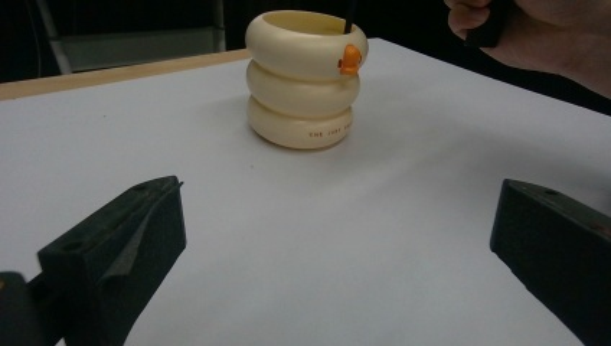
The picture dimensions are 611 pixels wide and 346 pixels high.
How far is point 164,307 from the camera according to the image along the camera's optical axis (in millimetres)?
160

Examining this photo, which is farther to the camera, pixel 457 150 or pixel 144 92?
pixel 144 92

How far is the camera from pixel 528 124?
15.32 inches

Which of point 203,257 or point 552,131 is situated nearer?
point 203,257

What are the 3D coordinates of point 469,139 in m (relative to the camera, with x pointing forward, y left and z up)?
(0.342, -0.179, 0.038)

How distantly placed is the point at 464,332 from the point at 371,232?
0.256ft

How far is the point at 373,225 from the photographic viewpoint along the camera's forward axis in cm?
22.3

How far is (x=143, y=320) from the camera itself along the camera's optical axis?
6.05 inches

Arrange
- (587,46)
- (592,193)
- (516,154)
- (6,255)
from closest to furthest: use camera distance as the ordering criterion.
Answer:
1. (6,255)
2. (587,46)
3. (592,193)
4. (516,154)

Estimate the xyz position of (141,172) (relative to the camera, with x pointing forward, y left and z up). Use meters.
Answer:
(0.241, 0.127, 0.001)

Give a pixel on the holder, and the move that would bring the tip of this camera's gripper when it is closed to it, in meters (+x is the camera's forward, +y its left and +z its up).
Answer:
[306,78], offset (0.129, 0.009, 0.081)

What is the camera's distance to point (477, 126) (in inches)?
14.61

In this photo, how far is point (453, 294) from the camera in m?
0.185

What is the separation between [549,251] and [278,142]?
22.6cm

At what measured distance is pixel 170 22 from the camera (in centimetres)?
157.6

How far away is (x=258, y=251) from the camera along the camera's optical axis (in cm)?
19.4

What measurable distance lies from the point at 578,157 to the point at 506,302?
0.250 metres

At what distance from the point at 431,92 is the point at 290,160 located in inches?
10.68
